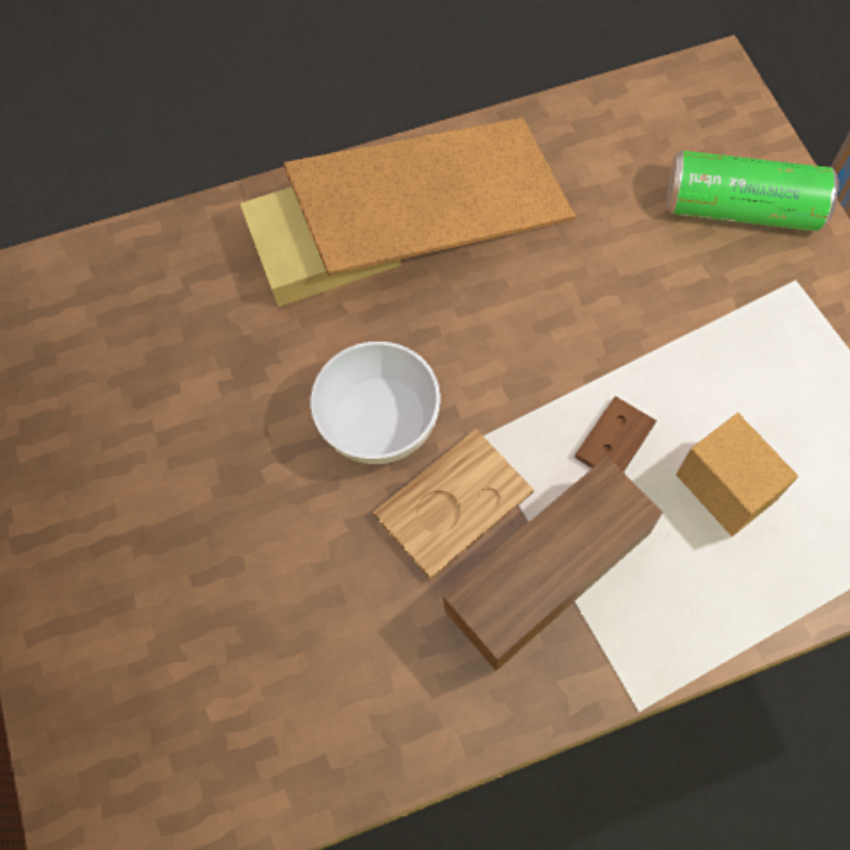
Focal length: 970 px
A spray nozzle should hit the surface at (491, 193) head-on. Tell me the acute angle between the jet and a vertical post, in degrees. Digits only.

10

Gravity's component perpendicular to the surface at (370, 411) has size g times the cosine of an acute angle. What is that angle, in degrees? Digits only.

0

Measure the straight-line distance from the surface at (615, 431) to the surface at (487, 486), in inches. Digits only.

4.3

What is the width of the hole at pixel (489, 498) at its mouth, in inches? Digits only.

0.7

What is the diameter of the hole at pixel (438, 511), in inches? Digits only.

1.3

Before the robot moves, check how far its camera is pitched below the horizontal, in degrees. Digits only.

67

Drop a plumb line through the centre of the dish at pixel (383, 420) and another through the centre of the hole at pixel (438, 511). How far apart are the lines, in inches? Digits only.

3.6

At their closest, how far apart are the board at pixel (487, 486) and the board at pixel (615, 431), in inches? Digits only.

1.7

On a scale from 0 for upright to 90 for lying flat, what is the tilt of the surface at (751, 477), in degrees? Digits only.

90

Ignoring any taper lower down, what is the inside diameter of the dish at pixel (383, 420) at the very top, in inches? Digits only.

3.6

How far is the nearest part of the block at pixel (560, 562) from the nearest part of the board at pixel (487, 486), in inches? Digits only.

1.0

